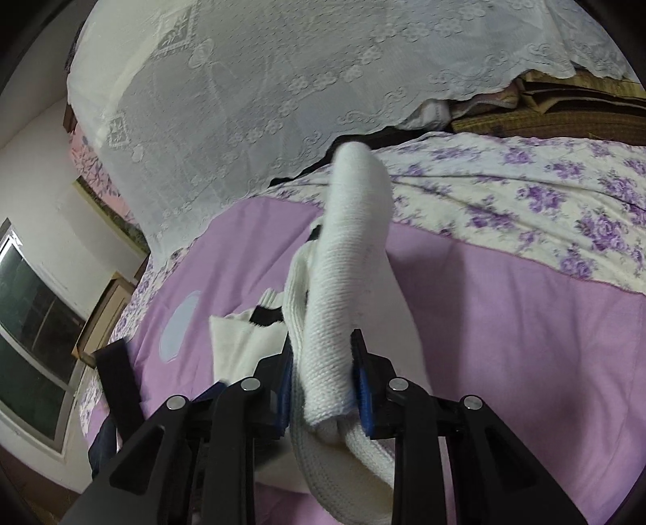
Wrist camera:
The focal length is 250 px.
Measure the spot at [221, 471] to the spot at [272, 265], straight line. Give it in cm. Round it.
They're about 36 cm apart.

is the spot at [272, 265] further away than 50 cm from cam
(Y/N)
N

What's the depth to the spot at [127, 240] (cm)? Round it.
The depth is 131 cm.

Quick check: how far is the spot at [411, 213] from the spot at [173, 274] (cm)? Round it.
I'd say 69 cm.

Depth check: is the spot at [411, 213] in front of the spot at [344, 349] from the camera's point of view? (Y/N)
N

